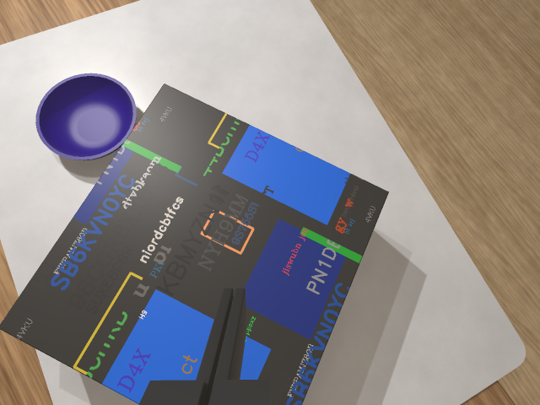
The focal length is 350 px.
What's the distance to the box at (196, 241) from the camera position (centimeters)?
24.2
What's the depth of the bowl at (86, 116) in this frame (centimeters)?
34.2
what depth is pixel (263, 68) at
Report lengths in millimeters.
376
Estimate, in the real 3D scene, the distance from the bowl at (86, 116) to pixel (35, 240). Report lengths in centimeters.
12.5
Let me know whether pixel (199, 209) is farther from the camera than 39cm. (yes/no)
no
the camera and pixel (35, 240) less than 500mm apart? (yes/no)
yes
